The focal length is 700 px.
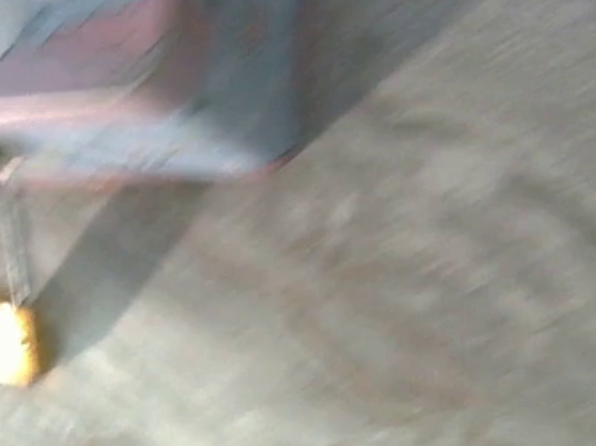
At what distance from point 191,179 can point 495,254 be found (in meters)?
0.101

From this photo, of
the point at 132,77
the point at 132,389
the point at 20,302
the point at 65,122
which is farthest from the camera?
the point at 20,302

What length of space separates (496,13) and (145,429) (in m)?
0.165

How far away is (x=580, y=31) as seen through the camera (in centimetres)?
18.9

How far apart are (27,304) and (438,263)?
14.8 centimetres

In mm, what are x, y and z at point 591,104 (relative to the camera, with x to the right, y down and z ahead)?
(78, -32, 184)

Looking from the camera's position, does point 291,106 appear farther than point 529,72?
Yes

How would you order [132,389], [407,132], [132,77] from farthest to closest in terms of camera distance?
[132,389]
[407,132]
[132,77]

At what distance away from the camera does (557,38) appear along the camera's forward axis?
0.192 metres

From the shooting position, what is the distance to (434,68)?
0.205 m

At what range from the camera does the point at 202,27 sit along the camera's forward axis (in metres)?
0.169

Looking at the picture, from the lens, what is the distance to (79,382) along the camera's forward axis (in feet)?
0.767

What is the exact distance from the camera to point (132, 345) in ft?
0.748

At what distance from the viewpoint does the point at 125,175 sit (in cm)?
23.5

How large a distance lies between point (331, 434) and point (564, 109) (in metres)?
0.110

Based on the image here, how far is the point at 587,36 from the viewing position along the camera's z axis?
0.617 feet

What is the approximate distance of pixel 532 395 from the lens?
0.175m

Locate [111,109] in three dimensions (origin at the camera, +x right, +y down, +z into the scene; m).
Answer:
(-0.042, -0.025, 0.158)

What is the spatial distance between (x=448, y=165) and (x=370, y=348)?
0.185 feet

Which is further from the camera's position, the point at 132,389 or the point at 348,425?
the point at 132,389

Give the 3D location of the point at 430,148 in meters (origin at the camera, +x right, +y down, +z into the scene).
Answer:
(0.038, -0.021, 0.200)

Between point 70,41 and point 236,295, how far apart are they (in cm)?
9.1

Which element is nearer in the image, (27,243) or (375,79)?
(375,79)
